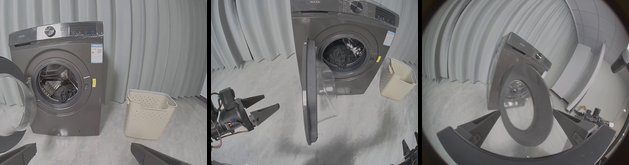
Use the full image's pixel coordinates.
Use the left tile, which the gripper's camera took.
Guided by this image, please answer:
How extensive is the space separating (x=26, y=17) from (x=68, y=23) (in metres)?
0.885

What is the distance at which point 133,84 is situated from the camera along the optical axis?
1.331m

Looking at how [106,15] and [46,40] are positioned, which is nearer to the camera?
[46,40]

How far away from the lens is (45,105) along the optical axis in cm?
60.5

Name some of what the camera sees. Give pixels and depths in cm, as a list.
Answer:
- laundry basket (148, 115): 70.4 cm

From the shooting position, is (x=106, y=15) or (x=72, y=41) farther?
(x=106, y=15)

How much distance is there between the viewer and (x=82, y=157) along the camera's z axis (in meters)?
0.561

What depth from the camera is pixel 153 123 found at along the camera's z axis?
71.3 cm

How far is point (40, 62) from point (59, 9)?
2.664ft

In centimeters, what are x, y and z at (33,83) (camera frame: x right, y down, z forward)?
(-45.4, -0.4, 54.8)

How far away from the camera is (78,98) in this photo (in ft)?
2.083

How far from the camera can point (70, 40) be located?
1.684ft

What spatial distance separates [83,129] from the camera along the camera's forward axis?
0.716m

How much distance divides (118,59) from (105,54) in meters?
0.191

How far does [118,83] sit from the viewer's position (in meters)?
1.305

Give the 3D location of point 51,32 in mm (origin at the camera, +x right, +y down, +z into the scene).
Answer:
(-268, -282, 465)

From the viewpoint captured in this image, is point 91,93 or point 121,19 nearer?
point 91,93

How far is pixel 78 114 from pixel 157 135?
68.4 centimetres
